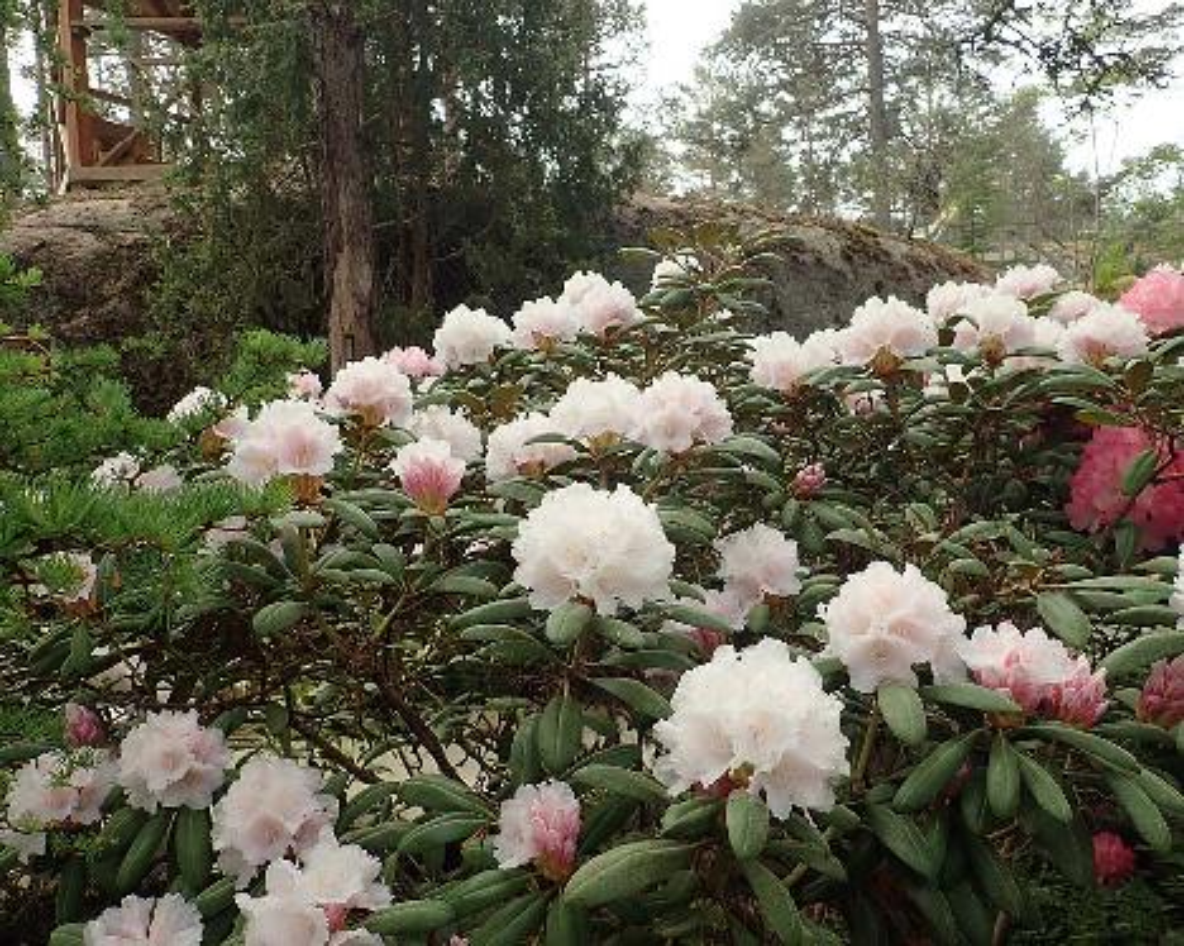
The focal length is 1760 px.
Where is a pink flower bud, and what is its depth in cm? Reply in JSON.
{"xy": [540, 830], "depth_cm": 140.6}
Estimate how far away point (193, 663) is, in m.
1.790
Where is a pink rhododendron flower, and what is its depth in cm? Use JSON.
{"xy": [755, 729], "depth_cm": 133.0}
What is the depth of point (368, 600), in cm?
181.8
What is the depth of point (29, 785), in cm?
169.5
